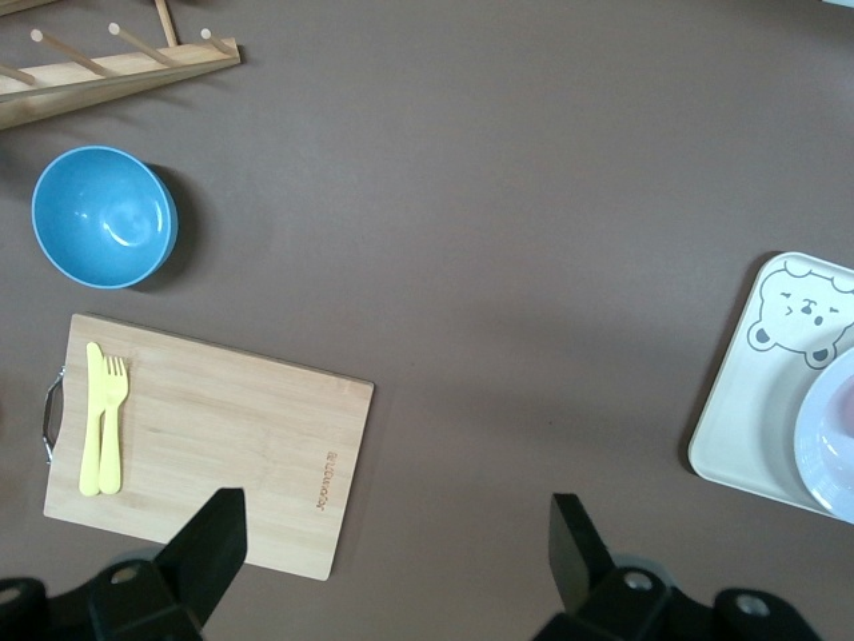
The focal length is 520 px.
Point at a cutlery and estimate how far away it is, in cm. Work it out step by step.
Location: (116, 373)
Edges: (110, 493), (117, 357)
Size in pixels = √((117 - 110)² + (493 - 357)²) = 136 px
Physical size ≈ 15.2 cm
Depth = focal length × physical size / size in pixels = 520 × 15.2 / 136 = 58.1 cm
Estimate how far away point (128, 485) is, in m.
0.568
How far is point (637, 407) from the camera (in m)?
0.572
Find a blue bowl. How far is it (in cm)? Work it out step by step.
Location: (104, 217)
Edges: (54, 265), (150, 170)
Size in pixels = √((150 - 54)² + (265 - 170)²) = 135 px
Physical size ≈ 13.0 cm
Depth = focal length × physical size / size in pixels = 520 × 13.0 / 135 = 50.1 cm
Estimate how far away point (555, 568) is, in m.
0.145
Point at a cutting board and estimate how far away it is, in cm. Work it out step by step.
Location: (215, 417)
Edges: (61, 414), (350, 482)
Size in pixels = √((350 - 61)² + (482 - 414)²) = 297 px
Physical size ≈ 32.1 cm
Depth = focal length × physical size / size in pixels = 520 × 32.1 / 297 = 56.2 cm
